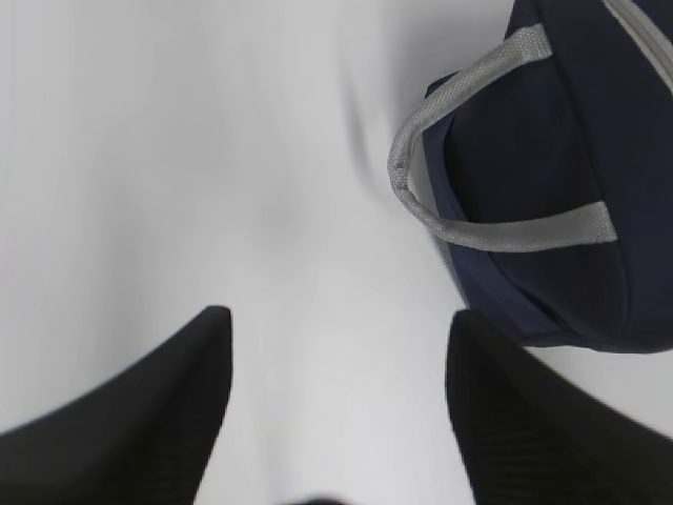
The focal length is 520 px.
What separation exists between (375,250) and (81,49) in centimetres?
29.3

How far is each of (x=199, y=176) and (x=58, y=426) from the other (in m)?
0.366

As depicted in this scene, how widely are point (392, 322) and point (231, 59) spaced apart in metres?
0.255

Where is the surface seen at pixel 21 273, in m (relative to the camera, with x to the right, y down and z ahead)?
(-0.240, 0.029, 0.399)

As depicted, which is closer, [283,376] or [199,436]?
[199,436]

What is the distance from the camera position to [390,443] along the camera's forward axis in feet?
1.326

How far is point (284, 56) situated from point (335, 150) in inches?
3.64

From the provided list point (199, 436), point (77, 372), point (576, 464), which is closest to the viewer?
point (576, 464)

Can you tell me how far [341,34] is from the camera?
44.5cm

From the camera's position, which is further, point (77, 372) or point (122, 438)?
point (77, 372)

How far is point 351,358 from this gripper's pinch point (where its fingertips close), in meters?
0.300

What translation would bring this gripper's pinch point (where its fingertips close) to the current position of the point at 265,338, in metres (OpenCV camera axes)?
(-0.059, 0.050, 0.292)

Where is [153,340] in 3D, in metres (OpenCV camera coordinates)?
(-0.139, 0.079, 0.393)

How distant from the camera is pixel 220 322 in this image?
0.107 meters

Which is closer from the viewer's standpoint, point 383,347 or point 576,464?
point 576,464

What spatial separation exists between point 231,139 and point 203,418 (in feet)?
1.149

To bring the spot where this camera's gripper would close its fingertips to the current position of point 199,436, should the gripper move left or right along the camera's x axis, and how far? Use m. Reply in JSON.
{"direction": "left", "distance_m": 0.028}

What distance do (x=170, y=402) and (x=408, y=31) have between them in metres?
0.429

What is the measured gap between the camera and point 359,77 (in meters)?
0.440

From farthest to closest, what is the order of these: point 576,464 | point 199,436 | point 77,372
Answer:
1. point 77,372
2. point 199,436
3. point 576,464

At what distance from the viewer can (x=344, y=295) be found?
41.8 centimetres

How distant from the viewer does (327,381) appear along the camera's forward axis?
0.410 metres

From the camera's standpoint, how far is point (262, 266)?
0.416 m

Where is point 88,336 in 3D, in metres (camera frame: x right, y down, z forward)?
(-0.186, 0.076, 0.392)

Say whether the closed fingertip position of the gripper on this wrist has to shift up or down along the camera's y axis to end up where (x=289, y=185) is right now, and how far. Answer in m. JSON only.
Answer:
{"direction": "up", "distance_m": 0.072}

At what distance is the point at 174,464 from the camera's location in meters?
0.083

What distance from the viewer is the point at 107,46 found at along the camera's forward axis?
0.430 metres
